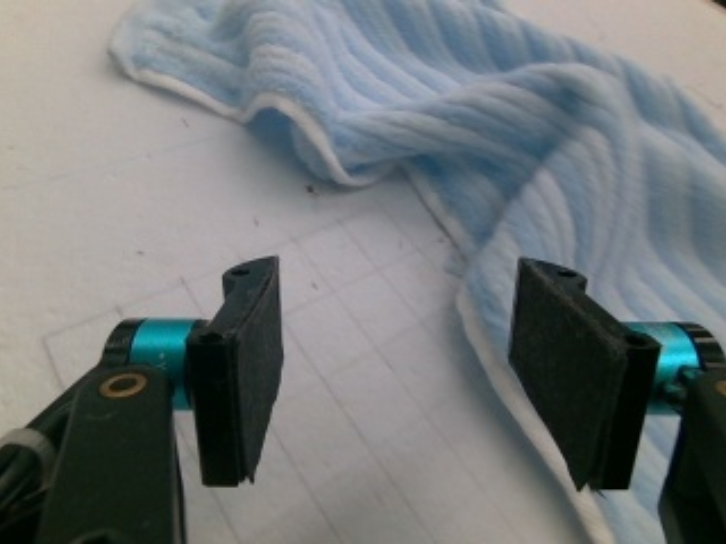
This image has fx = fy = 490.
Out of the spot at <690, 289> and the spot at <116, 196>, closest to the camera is the spot at <116, 196>.
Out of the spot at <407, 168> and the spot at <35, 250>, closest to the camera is the spot at <35, 250>.
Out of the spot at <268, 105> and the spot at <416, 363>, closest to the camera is the spot at <416, 363>.
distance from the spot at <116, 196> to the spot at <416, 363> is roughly 11.2 cm
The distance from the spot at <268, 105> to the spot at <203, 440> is 14.0 cm.
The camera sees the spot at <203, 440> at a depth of 7.3 cm.
